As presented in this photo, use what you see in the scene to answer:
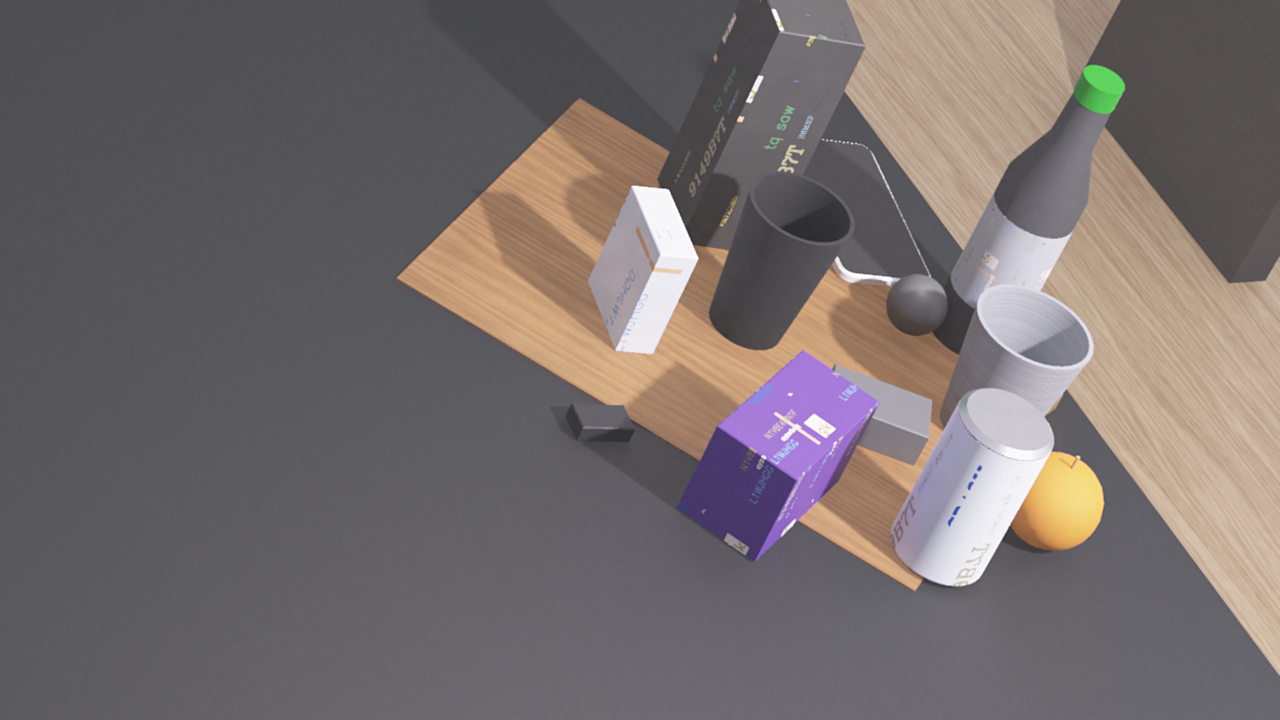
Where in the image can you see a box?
(759, 108)

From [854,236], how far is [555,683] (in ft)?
1.882

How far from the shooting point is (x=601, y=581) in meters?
2.600

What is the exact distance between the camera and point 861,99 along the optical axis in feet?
14.261

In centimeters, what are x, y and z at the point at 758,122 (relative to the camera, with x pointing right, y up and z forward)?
(8.0, 16.1, 284.1)

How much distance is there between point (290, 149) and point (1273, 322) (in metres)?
1.733

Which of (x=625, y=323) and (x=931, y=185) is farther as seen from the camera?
(x=931, y=185)

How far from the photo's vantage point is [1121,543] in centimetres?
282.6

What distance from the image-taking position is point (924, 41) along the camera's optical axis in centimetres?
447.9

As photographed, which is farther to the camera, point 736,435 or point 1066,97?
point 1066,97

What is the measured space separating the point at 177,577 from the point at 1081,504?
63.2cm

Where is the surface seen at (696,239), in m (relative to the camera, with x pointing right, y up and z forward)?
(0.039, 0.083, 2.902)

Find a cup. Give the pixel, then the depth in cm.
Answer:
(777,257), 277.9 cm

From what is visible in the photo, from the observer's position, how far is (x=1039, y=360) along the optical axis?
9.378 feet

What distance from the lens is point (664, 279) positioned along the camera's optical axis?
2.748 meters

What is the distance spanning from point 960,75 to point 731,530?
6.091ft

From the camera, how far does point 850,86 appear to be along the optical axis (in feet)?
14.298

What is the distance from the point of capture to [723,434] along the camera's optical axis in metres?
2.637

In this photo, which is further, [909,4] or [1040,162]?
[909,4]
